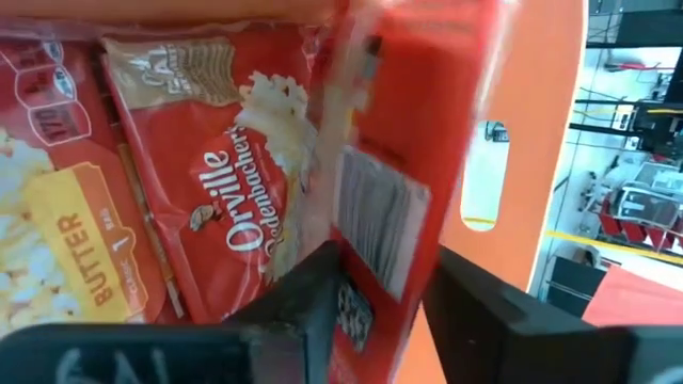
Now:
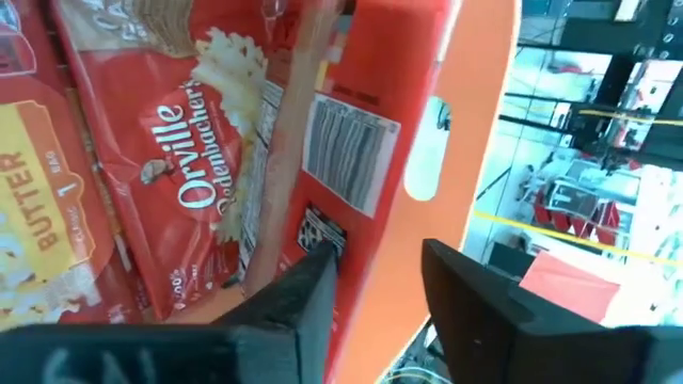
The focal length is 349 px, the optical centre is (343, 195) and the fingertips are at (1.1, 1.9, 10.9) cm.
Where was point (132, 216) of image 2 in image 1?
[183, 263]
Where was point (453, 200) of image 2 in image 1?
[518, 228]
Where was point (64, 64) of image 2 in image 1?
[116, 122]
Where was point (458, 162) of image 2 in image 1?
[521, 187]
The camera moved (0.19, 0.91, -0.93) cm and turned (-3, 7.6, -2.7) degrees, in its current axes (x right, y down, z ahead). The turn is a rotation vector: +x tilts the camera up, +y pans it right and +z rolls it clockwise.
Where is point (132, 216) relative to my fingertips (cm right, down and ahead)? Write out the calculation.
Same point in image 1: (183, 263)
Lens distortion: small
Corrected for the turn = (183, 263) rotated by (3, -7.6, 2.7) degrees = (122, 239)
Disparity in y = 239 - 216 = 23 px
Pixels from centre = 239 - 195 = 44 px
Depth = (focal length · move down - pixels from centre · move ahead) / disparity = (349 · 0.91 - 44 · (-0.93)) / 23 = (317.59 - (-40.92)) / 23 = 358.51 / 23 = 15.6 cm
Right of the camera = (x - centre x) · depth / focal length = (132 - 343) · 15.6 / 349 = -9.4 cm
Down from the camera = (y - centre y) · depth / focal length = (216 - 195) · 15.6 / 349 = 0.9 cm
From the fingertips = (right, down, depth) - fingertips = (-9.4, 0.9, 15.6) - (1.1, 1.9, 10.9) = (-10.5, -1.0, 4.7) cm
Between the fingers? no
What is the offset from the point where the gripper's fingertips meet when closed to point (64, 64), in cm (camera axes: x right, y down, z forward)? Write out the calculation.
Same point in image 1: (116, 122)
Lens distortion: small
Corrected for the turn = (116, 122) rotated by (3, -7.6, 2.7) degrees = (44, 81)
Disparity in x = 44 - 64 = -20 px
Pixels from centre = 44 - 343 = -299 px
Depth = (focal length · move right - pixels from centre · move ahead) / disparity = (349 · 0.19 - (-299) · (-0.93)) / (-20) = (66.31 - 278.07) / (-20) = -211.76 / (-20) = 10.6 cm
Right of the camera = (x - centre x) · depth / focal length = (64 - 343) · 10.6 / 349 = -8.5 cm
Down from the camera = (y - centre y) · depth / focal length = (64 - 195) · 10.6 / 349 = -4.0 cm
From the fingertips = (right, down, depth) - fingertips = (-8.5, -4.0, 10.6) - (1.1, 1.9, 10.9) = (-9.6, -5.9, -0.3) cm
Between the fingers? no
